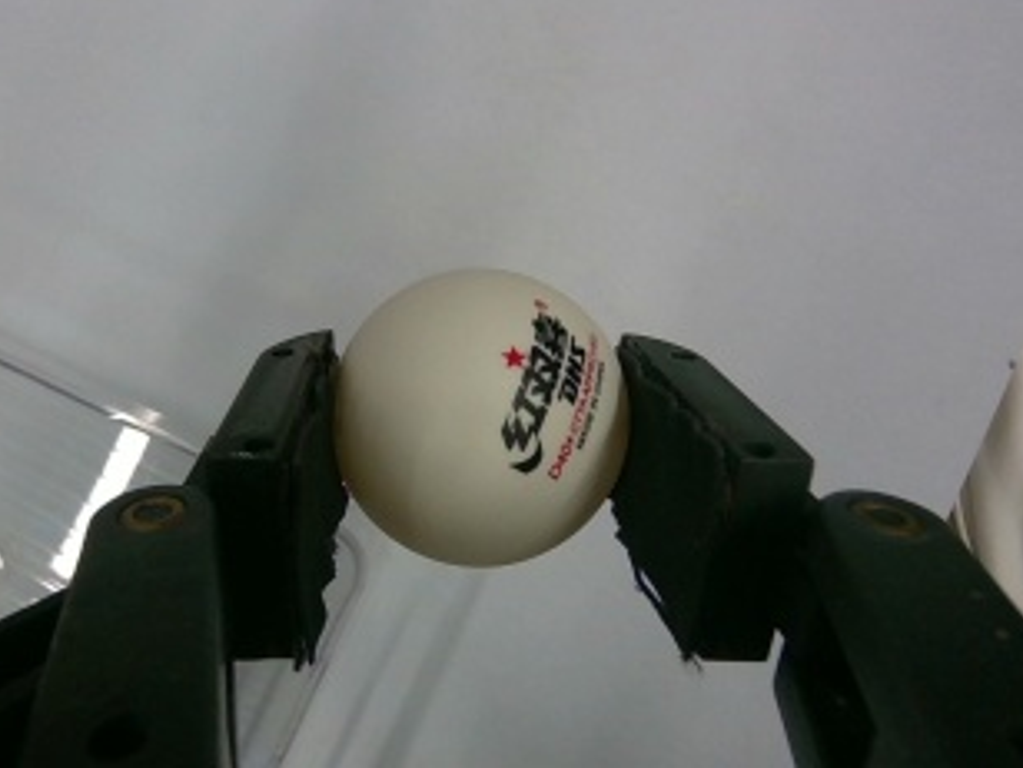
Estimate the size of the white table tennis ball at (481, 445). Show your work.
Actual size ≈ 3.7 cm
Opposite edges: (481, 270), (481, 563)
Apparent size = 563 - 270 = 293 px
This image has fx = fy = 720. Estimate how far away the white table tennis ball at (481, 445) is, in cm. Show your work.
Distance from the camera = focal length × actual size / apparent size = 720 × 3.7 / 293 = 9.1 cm
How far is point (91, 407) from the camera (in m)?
0.261
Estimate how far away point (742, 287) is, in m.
0.252
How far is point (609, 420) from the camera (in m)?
0.092
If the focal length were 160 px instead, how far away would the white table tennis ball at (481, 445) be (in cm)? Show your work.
Distance from the camera = focal length × actual size / apparent size = 160 × 3.7 / 293 = 2.0 cm
